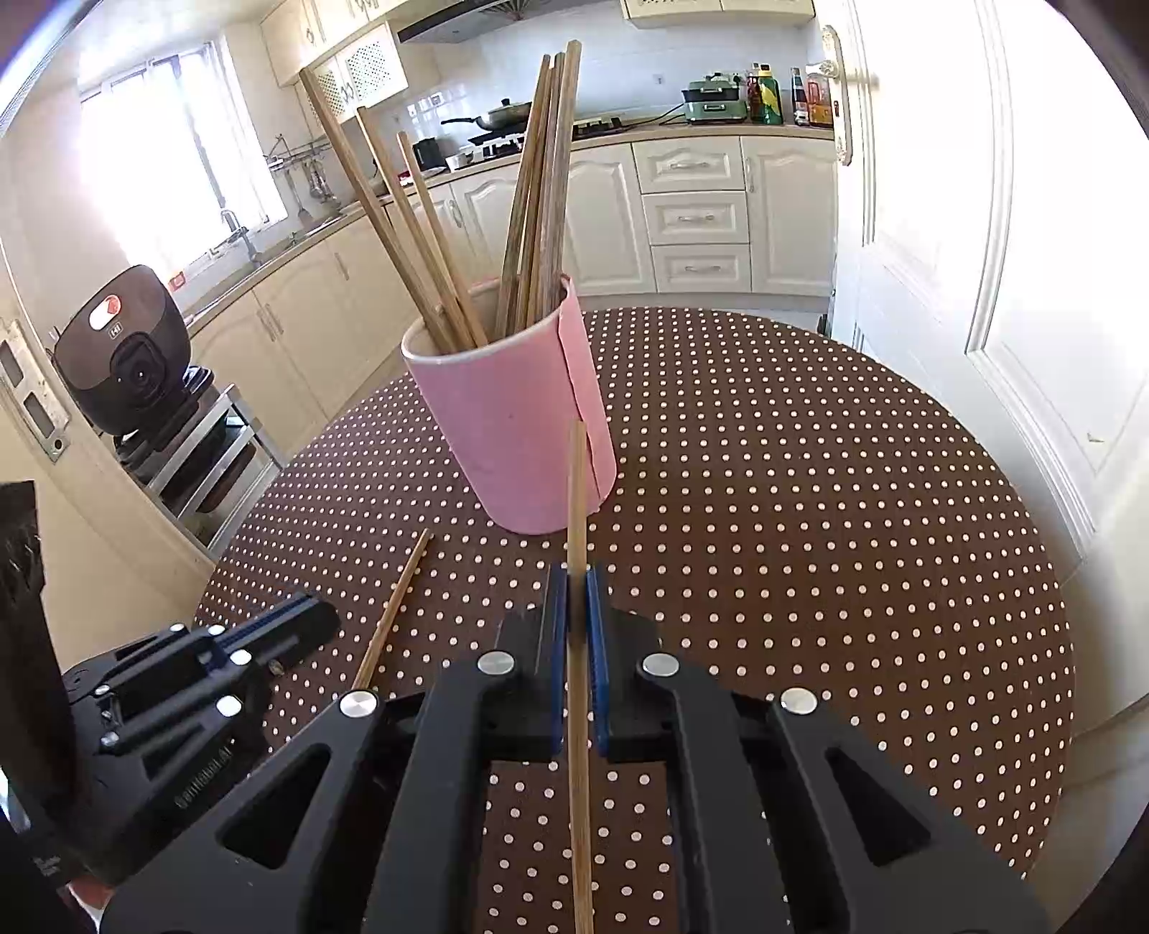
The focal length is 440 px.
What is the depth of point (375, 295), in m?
1.753
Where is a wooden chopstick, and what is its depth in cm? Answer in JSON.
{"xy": [377, 644], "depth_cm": 19.4}
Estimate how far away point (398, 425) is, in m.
0.333
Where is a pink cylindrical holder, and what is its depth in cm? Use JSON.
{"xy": [504, 403], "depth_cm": 16.9}
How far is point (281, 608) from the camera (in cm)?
14.3
